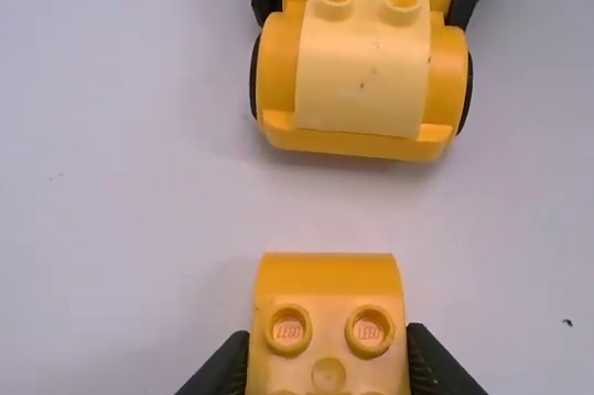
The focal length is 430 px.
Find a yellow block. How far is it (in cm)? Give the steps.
Position in the image: (328, 384)
Endpoints: (249, 354), (406, 354)
Size in the image = 406 − 249 = 157 px
Physical size ≈ 3.0 cm
Depth = focal length × physical size / size in the image = 430 × 3.0 / 157 = 8.2 cm
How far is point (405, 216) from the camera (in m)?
0.12
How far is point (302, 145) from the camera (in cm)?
11.8
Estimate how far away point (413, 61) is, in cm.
10.3
